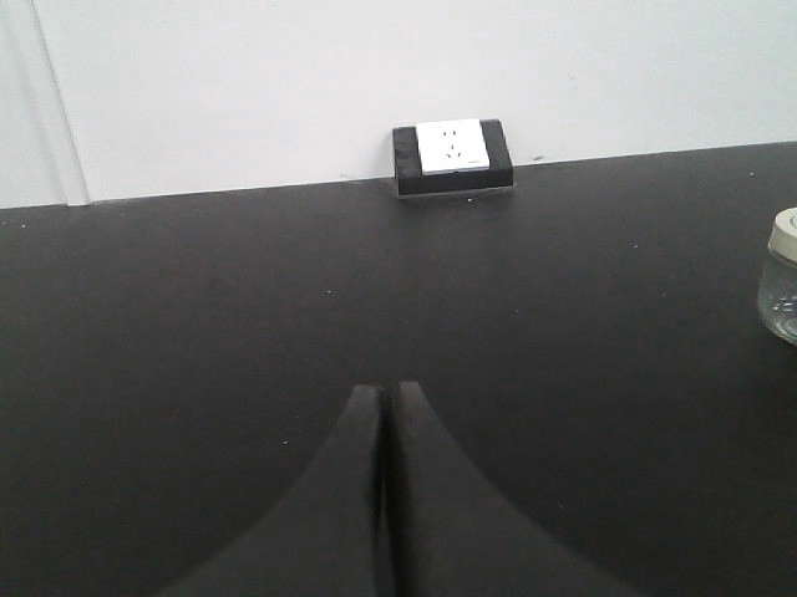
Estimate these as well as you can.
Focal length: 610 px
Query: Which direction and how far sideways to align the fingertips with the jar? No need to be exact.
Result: 27 cm to the right or so.
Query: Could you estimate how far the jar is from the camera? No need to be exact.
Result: Looks like 42 cm.
